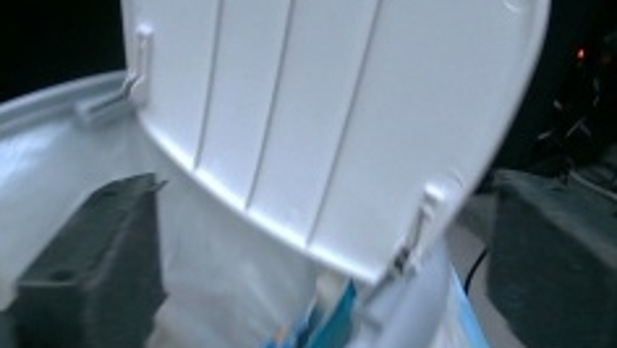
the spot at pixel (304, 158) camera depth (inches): 9
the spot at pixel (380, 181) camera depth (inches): 8
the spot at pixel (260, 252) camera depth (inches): 11
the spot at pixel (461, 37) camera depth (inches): 6
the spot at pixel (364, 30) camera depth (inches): 7
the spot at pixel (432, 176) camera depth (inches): 7
